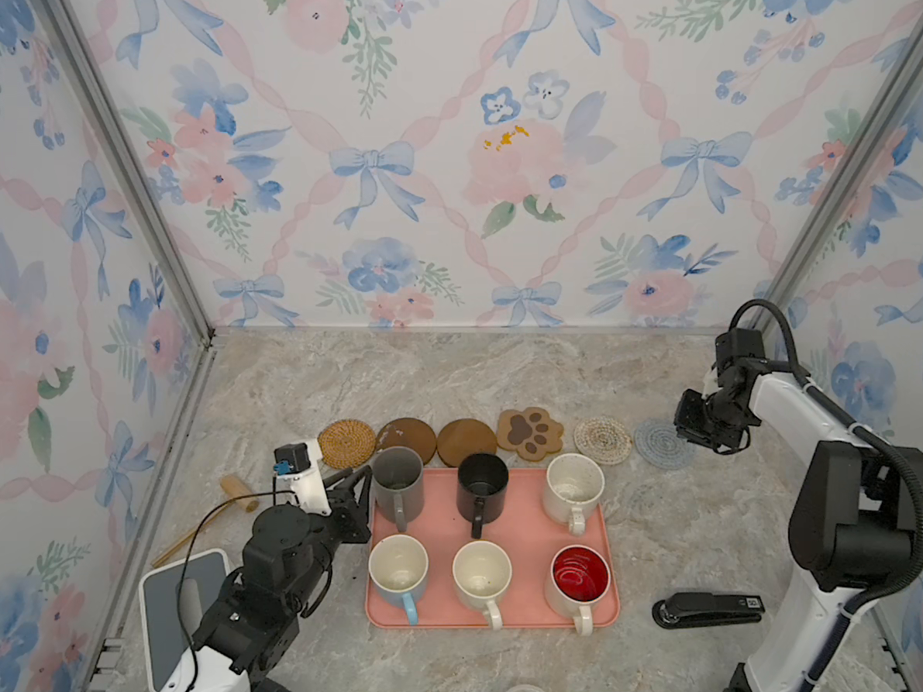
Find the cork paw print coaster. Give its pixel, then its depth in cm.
(532, 433), 106.2 cm
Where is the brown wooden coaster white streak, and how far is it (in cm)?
(410, 433), 105.8 cm
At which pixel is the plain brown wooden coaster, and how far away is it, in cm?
(457, 439), 105.0 cm
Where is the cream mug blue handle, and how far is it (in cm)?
(399, 565), 87.4 cm
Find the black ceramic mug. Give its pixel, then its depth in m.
(481, 480), 0.938 m
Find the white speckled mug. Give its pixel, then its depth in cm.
(575, 482), 95.0 cm
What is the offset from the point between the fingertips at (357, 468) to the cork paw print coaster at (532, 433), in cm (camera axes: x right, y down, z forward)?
27.6, -2.6, 28.1
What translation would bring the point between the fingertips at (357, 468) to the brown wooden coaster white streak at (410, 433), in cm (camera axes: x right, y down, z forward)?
5.3, -2.7, 27.8
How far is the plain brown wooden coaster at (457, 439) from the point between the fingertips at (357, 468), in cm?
30.3
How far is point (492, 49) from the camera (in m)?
0.848
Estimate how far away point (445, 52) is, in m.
0.854
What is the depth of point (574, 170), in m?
0.992
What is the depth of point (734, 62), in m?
0.859
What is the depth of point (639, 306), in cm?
122.1
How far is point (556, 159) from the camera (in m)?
0.982
